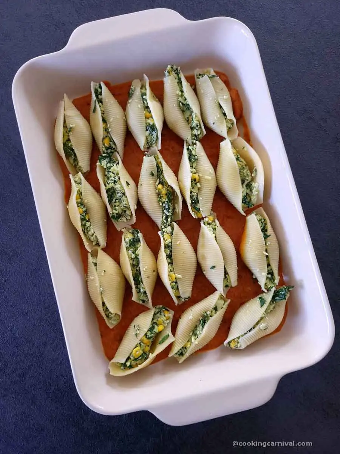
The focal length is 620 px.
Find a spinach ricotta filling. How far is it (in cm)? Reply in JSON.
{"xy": [185, 104], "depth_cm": 54.4}
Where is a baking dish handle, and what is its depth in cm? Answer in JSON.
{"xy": [217, 403], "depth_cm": 47.9}
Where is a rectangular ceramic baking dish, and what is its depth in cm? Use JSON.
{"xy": [59, 238], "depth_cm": 50.3}
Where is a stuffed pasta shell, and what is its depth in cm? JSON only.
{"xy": [260, 249], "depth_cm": 51.7}
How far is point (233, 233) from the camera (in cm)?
53.8
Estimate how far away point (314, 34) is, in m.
0.602
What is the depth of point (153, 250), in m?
0.533
